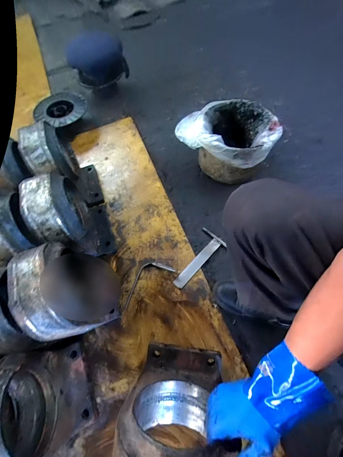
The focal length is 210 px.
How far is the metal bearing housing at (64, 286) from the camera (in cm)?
57.6
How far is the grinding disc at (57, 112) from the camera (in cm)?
105.4
